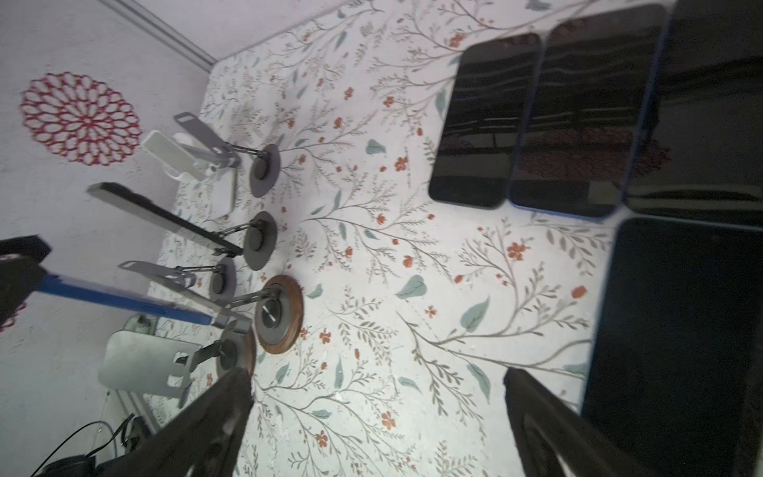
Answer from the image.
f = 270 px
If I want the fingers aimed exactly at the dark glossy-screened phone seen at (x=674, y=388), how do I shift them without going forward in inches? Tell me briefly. 6.6 in to the right and 2.1 in down.
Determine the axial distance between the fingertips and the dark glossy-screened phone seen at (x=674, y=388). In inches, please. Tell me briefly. Roughly 1.5 in ahead of the tips.
